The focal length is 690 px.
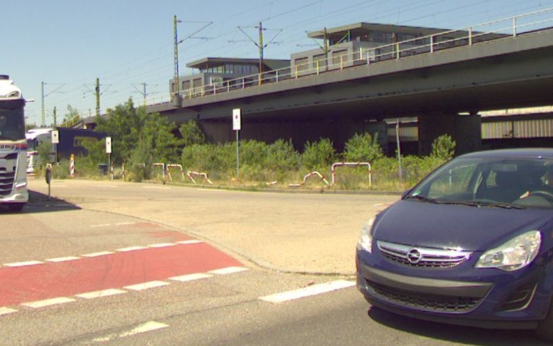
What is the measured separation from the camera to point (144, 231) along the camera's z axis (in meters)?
13.2

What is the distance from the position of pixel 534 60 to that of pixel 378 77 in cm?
1152

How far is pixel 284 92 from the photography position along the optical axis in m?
57.6

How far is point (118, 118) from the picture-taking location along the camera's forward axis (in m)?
51.6

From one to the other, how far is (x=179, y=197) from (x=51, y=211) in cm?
663

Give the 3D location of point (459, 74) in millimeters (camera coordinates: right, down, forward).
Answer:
(9987, -5398, 42396)

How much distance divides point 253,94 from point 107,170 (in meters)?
21.1

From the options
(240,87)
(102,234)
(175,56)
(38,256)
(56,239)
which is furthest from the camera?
(175,56)

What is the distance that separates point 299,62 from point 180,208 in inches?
1331

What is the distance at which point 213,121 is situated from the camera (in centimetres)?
7162

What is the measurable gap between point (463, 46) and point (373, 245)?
34495 millimetres

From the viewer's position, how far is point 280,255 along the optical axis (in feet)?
33.2

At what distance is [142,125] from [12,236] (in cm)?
4317

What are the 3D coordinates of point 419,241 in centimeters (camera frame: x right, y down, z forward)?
(110, 52, 599)

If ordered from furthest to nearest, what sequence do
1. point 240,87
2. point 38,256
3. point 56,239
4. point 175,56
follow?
point 175,56 > point 240,87 > point 56,239 > point 38,256

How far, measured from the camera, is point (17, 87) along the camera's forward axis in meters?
18.9

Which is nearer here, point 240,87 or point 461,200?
point 461,200

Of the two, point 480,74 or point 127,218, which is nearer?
point 127,218

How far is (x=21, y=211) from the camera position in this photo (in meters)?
18.7

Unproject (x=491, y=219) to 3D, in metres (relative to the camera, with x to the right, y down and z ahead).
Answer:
(1.65, 0.35, 6.04)

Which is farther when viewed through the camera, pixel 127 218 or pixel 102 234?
pixel 127 218

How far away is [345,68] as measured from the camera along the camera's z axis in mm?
47251

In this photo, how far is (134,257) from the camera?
32.0 ft
